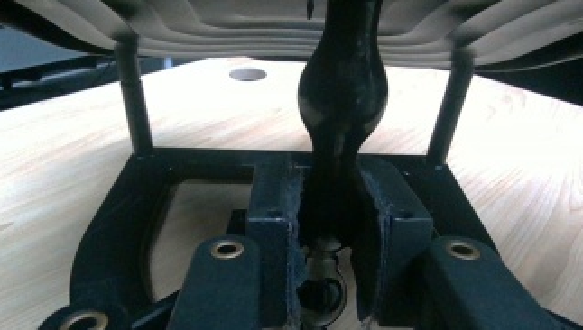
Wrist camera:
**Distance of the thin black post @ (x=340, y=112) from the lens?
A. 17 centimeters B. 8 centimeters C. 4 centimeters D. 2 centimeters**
B

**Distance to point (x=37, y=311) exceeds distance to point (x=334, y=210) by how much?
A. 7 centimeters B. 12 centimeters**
B

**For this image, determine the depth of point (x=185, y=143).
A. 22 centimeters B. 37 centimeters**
B

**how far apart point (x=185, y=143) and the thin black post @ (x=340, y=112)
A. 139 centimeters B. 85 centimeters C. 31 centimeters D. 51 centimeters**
C

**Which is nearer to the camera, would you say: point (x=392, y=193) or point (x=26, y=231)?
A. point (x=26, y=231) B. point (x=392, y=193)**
B

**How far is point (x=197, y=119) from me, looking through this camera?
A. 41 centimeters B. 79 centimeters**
A

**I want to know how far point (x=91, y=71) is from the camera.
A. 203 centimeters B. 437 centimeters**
A

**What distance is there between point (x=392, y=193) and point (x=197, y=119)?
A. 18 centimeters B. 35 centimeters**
B

